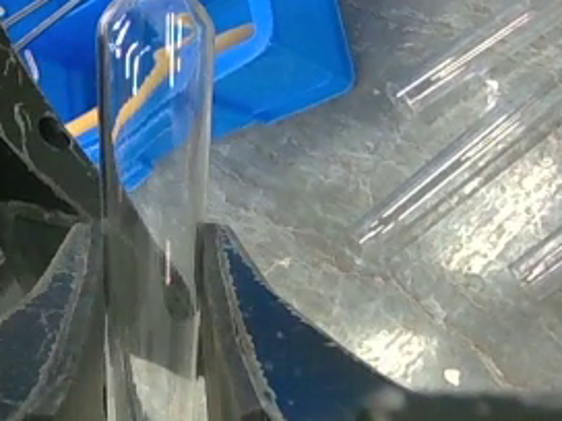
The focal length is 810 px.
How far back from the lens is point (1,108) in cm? 17.6
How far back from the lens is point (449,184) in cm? 37.9
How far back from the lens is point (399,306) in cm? 38.4
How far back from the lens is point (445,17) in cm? 38.8
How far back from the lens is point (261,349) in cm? 8.9
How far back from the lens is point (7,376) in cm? 7.8
